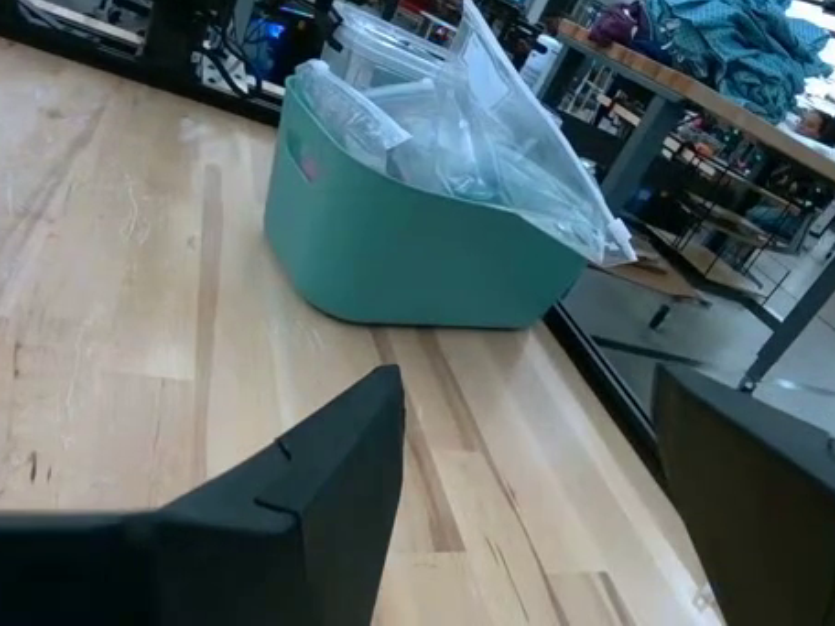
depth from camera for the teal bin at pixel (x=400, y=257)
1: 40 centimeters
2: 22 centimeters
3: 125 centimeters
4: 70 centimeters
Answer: 1
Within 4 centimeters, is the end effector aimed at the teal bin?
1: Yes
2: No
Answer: 2
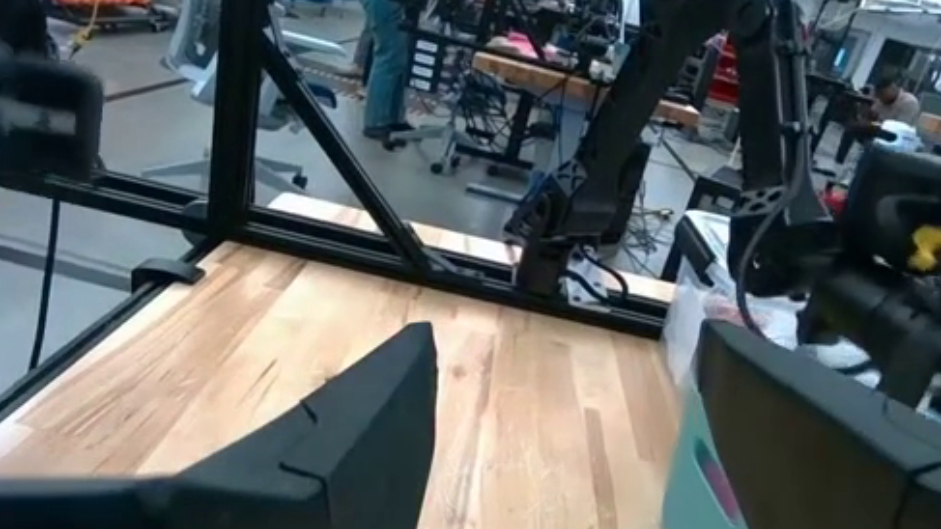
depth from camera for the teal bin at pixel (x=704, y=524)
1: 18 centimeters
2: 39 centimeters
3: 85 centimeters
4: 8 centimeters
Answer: 2
